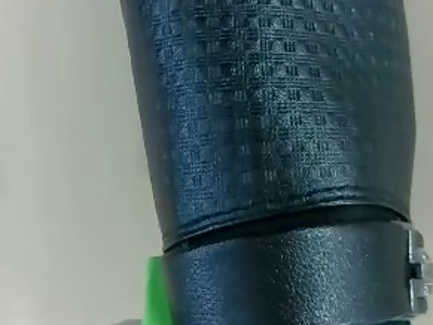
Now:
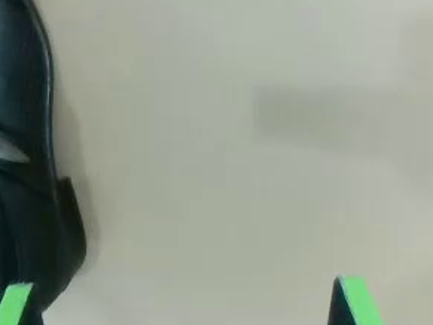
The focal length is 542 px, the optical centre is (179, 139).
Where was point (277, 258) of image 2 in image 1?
out of view
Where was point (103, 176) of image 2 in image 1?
hidden
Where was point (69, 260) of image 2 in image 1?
out of view
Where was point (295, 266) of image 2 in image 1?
out of view
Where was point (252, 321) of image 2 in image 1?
out of view
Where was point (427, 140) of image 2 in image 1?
out of view
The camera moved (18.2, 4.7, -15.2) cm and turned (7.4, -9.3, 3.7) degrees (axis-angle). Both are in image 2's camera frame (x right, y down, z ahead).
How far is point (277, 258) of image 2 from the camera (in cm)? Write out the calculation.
Match in image 1: out of view, so can't triangulate
Estimated depth ≈ 32.8 cm
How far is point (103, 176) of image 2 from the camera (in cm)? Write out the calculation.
Match in image 1: hidden, so can't triangulate
Estimated depth ≈ 35.2 cm
